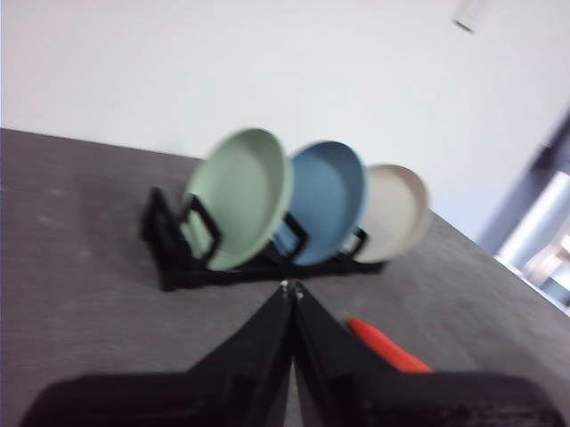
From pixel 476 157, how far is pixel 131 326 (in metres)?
1.262

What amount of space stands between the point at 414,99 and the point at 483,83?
0.246 metres

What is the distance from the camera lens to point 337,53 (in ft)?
2.897

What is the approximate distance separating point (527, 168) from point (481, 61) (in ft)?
2.285

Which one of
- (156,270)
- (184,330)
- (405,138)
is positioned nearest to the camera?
(184,330)

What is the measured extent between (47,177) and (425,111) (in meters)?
0.920

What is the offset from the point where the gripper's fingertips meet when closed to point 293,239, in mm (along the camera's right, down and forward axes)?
(3, 12, 473)

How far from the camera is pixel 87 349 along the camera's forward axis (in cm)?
37.6

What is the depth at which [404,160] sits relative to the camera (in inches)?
47.12

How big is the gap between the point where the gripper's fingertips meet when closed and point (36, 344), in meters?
0.333

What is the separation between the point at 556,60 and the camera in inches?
49.50

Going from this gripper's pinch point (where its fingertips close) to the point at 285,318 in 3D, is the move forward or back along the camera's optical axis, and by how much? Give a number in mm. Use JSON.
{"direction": "back", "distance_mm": 26}

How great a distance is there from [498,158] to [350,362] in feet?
5.084

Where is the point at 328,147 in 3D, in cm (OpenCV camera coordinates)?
(5.7, -10.5, 63.4)

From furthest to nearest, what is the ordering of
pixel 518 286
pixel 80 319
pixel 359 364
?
pixel 518 286 → pixel 80 319 → pixel 359 364

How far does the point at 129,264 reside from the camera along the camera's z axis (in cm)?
49.7

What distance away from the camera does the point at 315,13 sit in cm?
81.0

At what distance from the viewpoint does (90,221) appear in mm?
540

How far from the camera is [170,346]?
1.361ft

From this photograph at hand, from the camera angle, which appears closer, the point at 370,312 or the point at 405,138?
the point at 370,312

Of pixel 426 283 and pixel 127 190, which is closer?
pixel 127 190

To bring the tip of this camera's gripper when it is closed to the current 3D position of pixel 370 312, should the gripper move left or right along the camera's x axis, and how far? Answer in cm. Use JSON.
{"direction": "right", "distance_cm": 11.7}

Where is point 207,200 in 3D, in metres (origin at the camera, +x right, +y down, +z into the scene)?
(-0.121, -0.019, 0.578)

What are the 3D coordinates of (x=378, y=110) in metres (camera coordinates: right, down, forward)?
(0.220, -0.264, 1.034)

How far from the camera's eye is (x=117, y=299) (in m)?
0.441

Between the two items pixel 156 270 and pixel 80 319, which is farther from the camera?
pixel 156 270

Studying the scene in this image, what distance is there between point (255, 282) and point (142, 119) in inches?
16.42
